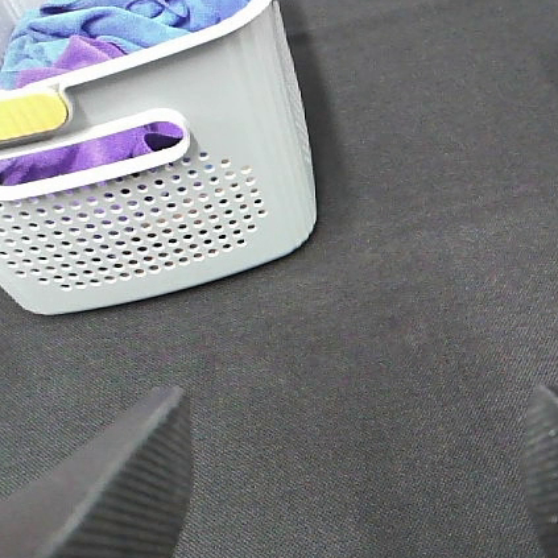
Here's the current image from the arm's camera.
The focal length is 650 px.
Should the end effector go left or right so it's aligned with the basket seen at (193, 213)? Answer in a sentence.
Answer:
It's left for the basket seen at (193, 213).
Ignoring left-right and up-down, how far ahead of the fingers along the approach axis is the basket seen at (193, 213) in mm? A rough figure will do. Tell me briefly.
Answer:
Roughly 306 millimeters.
